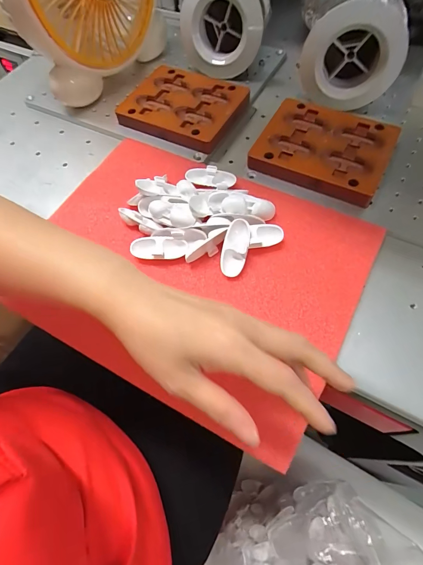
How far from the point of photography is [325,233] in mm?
346

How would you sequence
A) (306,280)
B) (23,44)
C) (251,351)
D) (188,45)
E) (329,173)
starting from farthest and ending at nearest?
1. (23,44)
2. (188,45)
3. (329,173)
4. (306,280)
5. (251,351)

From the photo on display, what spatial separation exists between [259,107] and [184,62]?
16.5cm

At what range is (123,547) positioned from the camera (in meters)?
0.267

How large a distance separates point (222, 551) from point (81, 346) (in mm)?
487

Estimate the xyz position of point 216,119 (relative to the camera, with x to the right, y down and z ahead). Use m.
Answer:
(0.006, -0.208, 0.409)

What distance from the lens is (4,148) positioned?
46.9 cm

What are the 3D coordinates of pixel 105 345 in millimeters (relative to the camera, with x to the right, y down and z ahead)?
(-101, 60, 305)

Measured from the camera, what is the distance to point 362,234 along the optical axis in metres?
0.343

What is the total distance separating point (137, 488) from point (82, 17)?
591mm

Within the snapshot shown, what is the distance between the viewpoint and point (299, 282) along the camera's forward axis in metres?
0.321

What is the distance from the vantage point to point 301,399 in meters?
0.185

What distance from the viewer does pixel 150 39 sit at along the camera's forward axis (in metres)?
0.502

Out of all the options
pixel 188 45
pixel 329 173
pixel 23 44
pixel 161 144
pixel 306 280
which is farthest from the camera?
pixel 23 44

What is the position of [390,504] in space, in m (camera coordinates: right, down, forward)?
(0.325, 0.402, 0.581)

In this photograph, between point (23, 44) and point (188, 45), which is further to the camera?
point (23, 44)

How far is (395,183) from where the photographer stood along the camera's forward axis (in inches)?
14.63

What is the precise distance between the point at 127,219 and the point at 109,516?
0.283m

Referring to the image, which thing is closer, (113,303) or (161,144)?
(113,303)

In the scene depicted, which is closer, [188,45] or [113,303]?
[113,303]

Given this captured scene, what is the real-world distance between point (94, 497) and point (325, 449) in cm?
48.6

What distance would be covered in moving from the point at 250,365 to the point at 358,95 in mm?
398

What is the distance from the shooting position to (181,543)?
0.403 metres
